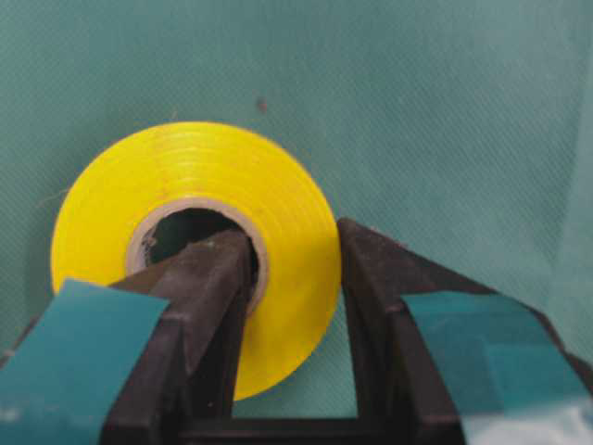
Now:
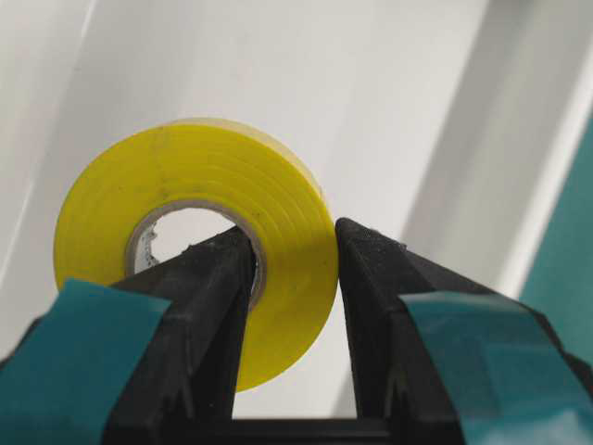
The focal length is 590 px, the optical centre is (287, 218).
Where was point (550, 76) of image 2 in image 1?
out of view
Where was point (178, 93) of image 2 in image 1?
out of view
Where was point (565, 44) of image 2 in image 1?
out of view
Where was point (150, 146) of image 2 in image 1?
moved
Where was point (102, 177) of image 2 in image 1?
moved
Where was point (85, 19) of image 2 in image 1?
out of view
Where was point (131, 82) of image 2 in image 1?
out of view
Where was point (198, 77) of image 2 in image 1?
out of view
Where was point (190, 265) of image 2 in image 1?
on the gripper
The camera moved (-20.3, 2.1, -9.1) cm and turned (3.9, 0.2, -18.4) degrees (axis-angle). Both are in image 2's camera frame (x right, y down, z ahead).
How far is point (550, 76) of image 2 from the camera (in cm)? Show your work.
Same point in image 1: out of view, so can't triangulate
Estimated depth ≈ 23.0 cm
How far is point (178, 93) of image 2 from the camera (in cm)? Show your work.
Same point in image 1: out of view, so can't triangulate
Estimated depth ≈ 25.4 cm
